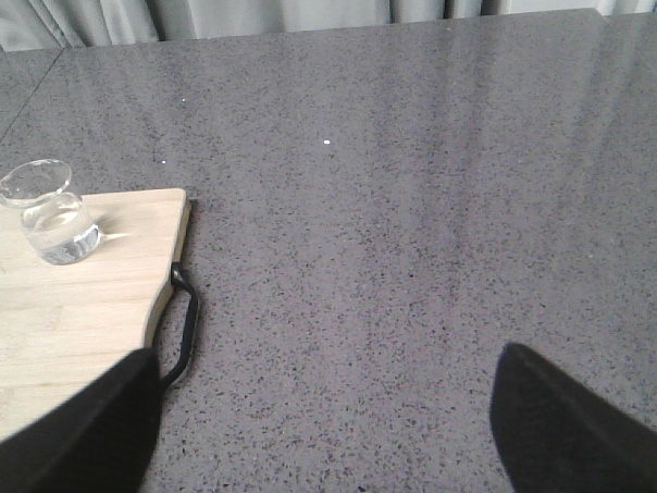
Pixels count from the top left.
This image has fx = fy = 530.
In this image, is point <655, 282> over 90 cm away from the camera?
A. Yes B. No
B
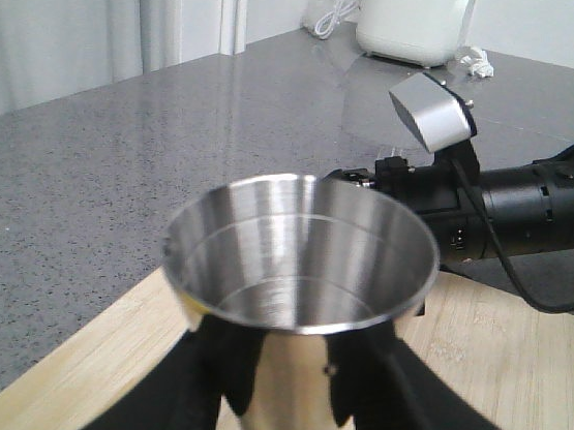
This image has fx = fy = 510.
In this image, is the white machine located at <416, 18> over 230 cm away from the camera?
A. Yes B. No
B
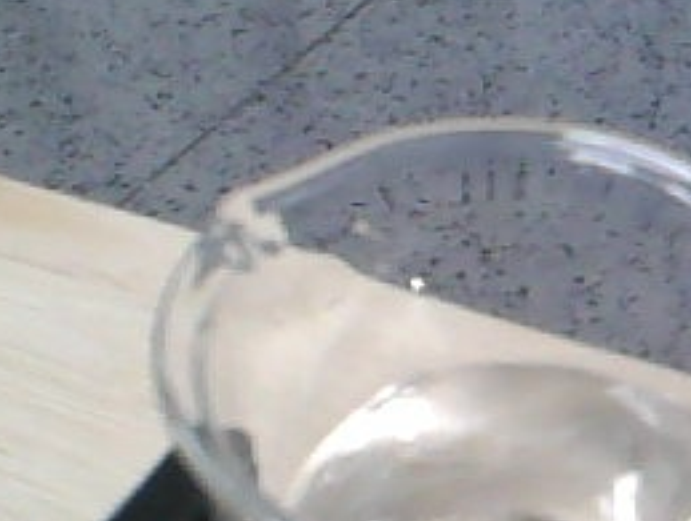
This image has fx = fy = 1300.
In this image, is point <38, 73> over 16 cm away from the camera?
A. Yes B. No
A
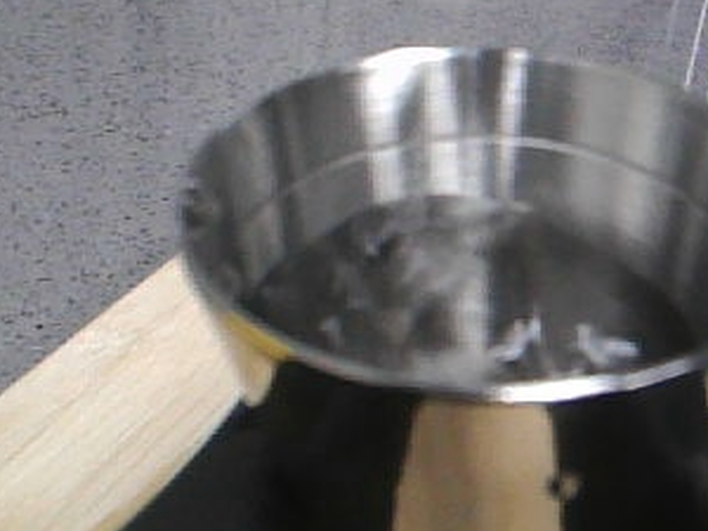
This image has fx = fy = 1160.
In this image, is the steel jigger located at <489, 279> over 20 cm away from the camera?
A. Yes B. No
B
